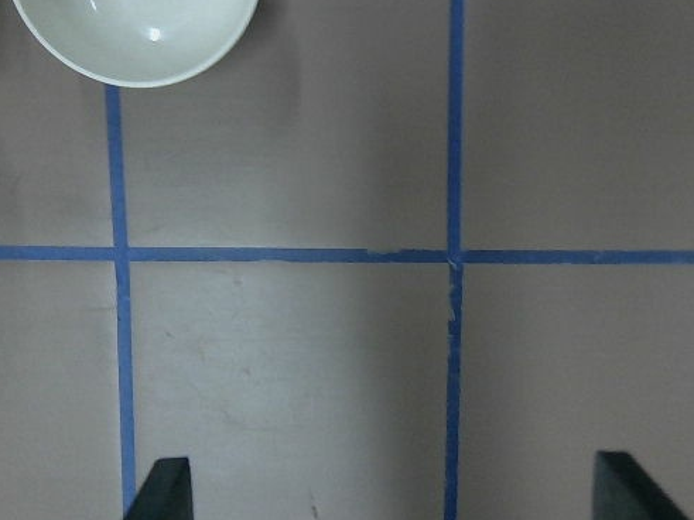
1. Estimate how far from the lens the spot at pixel (x=36, y=392) is. Round it. Answer in a sentence.
In this image, the depth of the spot at pixel (x=36, y=392) is roughly 19 in.
2. Estimate how far from the lens the spot at pixel (x=21, y=174) is. Round it. Answer in a sentence.
From the viewpoint of this photo, the spot at pixel (x=21, y=174) is 18 in away.
3. Report the depth value at the spot at pixel (x=37, y=3). Round it. Answer in a sentence.
Relative to the camera, the spot at pixel (x=37, y=3) sits at a depth of 15 in.
4. camera to the spot at pixel (x=320, y=349) distance pls
Round it. Answer in a sentence.
Relative to the camera, the spot at pixel (x=320, y=349) sits at a depth of 19 in.
5. Less than 12 in from the camera: is that where the spot at pixel (x=423, y=21) is?
No
